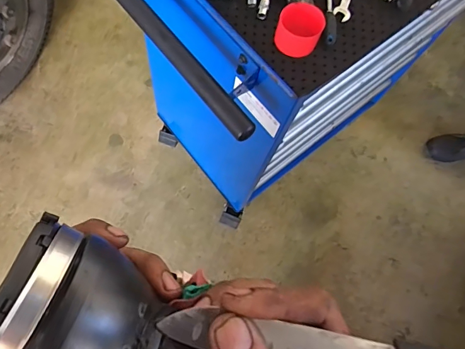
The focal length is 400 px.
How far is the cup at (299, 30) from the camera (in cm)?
61.3
